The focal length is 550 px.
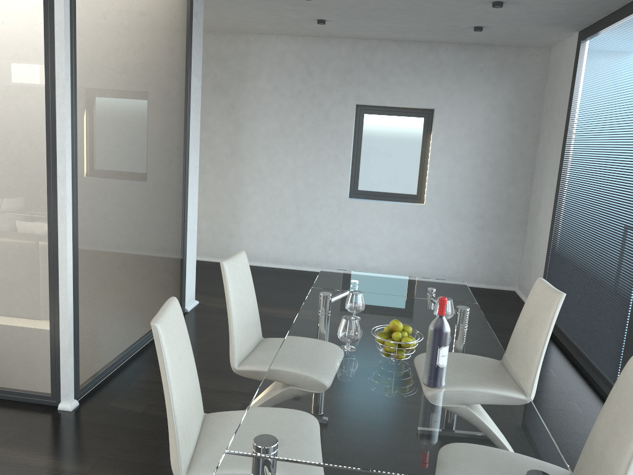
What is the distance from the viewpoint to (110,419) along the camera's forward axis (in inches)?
118

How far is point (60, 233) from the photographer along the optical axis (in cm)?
290

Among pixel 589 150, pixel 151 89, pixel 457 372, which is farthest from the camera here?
pixel 589 150

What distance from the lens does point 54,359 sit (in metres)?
3.04

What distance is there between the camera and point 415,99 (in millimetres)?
6157

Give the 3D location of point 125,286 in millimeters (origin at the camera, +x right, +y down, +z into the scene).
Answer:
(-1272, 327, 3644)

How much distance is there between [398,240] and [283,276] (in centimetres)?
141

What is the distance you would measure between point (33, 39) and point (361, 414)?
243 cm

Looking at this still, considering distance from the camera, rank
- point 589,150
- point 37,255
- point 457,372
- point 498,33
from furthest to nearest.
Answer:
point 498,33 → point 589,150 → point 37,255 → point 457,372

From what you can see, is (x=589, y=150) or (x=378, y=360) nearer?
(x=378, y=360)

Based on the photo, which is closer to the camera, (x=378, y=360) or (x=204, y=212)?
(x=378, y=360)

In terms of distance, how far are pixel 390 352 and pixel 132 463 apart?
1.42m

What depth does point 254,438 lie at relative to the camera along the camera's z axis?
155 cm

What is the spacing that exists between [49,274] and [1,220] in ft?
1.27

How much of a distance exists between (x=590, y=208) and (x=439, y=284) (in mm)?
1755

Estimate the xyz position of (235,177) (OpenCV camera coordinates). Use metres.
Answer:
(-0.97, -0.72, 6.57)

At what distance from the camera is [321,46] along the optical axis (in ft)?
20.3

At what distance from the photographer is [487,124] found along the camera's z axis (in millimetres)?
6103

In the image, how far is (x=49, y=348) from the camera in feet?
9.96

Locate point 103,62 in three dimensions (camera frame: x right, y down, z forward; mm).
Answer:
(-1213, -998, 3121)

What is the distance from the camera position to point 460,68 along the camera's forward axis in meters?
6.04

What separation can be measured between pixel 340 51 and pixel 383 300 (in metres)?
4.01
